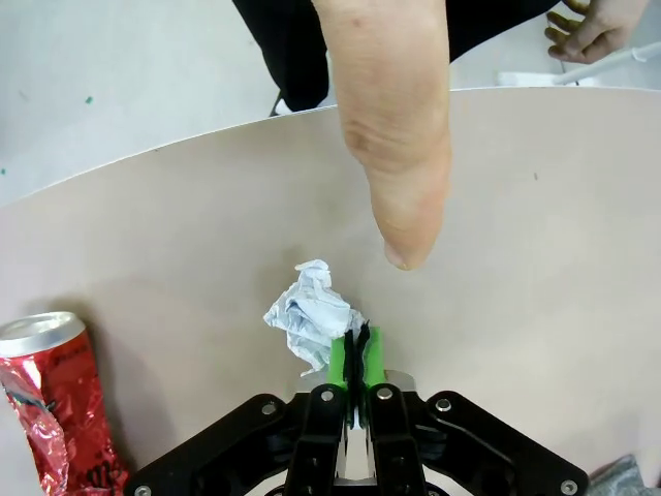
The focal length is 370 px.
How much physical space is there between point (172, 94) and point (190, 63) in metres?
0.106

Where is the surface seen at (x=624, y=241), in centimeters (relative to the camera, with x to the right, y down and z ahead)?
(17.5, -0.8, 17.7)

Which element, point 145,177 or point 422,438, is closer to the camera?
point 422,438

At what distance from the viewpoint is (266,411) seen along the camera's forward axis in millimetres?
97

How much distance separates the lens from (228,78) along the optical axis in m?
0.959

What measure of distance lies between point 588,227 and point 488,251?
0.068m

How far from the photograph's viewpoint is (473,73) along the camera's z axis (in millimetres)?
991

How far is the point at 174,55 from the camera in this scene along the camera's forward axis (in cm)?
93.1

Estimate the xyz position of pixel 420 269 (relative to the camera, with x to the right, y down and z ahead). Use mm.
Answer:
(39, 7, 165)

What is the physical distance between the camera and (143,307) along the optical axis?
0.508 feet

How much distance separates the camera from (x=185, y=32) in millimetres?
924

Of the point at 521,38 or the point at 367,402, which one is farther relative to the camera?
the point at 521,38

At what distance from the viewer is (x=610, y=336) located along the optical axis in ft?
0.608

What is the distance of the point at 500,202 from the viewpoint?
6.48 inches

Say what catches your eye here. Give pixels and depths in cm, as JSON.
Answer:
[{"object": "crumpled white paper ball", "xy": [310, 315], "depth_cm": 14.6}]

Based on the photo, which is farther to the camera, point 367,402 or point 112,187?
point 112,187

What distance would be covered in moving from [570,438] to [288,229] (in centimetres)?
22.6

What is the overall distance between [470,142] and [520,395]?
13.9 centimetres
